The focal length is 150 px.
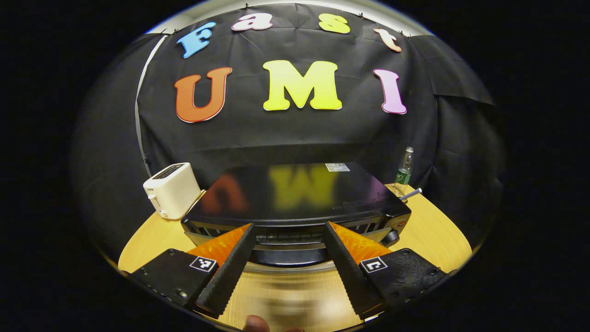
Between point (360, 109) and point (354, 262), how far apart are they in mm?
670

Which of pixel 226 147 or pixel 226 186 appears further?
pixel 226 147

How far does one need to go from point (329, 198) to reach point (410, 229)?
32.4 centimetres

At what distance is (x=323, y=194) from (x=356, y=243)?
105 millimetres

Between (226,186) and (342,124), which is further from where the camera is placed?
(342,124)

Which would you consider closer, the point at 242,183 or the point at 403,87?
the point at 242,183

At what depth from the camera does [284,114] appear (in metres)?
0.56

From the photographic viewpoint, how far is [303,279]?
204 mm

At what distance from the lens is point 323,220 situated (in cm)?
15.1

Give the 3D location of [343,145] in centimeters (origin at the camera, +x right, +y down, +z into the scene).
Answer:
(21.7, -12.4, 61.3)

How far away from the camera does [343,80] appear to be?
0.53 metres

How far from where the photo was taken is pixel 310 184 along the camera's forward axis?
0.23 metres

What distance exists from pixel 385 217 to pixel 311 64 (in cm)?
70.0

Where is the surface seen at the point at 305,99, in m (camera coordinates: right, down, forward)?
(0.047, -0.336, 0.553)

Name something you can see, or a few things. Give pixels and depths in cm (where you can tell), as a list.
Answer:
- toaster (173, 190): 35.2 cm
- clear plastic bottle (404, 167)
- electric oven (295, 193): 20.7 cm

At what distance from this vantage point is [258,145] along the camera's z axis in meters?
0.60

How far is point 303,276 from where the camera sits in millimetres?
210

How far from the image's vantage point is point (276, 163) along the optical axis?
62.8 cm
